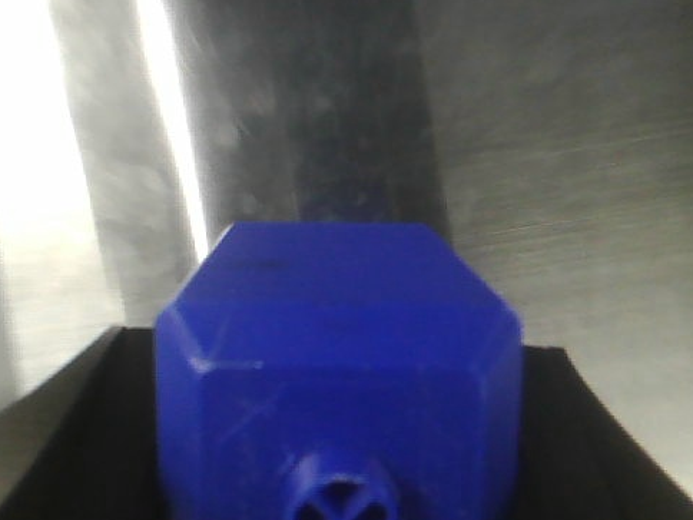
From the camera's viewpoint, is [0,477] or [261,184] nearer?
[0,477]

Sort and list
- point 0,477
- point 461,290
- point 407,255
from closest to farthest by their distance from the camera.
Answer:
point 0,477
point 461,290
point 407,255

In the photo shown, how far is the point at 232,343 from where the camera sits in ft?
0.270

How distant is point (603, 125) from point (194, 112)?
0.414 feet

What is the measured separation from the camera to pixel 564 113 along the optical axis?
0.219 meters

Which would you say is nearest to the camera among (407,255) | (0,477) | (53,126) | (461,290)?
(0,477)

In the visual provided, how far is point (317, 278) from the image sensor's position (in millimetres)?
102

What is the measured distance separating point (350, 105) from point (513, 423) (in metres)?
0.148

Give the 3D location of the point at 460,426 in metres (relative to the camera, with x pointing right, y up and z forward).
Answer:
(0.013, -0.019, 0.081)

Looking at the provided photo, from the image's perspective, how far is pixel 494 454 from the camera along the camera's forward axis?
0.084m

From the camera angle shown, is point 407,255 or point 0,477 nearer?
point 0,477

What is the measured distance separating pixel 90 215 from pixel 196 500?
0.505ft

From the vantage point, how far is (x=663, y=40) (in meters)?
0.217

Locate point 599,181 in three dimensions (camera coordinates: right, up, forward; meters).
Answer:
(0.077, 0.024, 0.220)

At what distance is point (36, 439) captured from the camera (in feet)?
0.258

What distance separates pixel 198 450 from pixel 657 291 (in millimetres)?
182

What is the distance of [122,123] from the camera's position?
0.710ft

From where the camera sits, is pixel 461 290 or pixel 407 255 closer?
pixel 461 290

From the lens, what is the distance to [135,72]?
21.5 cm

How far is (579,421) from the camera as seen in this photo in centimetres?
9.1

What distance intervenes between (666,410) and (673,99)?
0.315ft

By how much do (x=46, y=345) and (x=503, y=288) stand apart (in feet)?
0.475

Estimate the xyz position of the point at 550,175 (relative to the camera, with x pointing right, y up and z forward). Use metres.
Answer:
(0.063, 0.026, 0.220)
